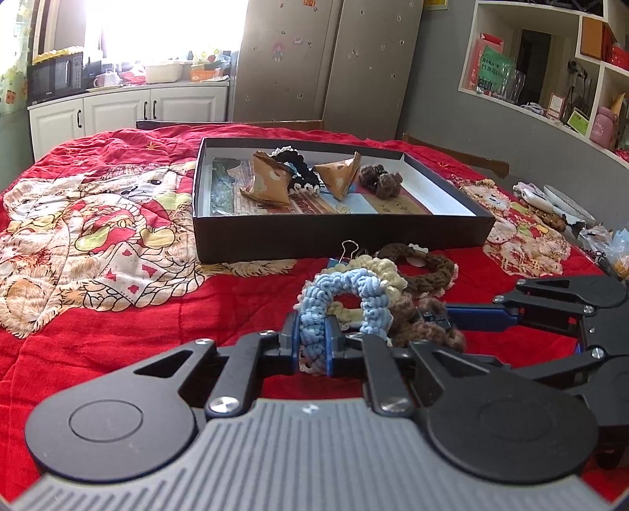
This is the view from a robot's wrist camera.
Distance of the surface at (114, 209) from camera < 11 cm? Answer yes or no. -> No
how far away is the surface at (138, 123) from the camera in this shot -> 54.0 cm
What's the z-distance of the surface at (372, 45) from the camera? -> 120.1 cm
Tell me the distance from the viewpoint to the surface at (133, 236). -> 21.6 cm
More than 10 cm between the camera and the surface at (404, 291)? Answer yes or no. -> Yes
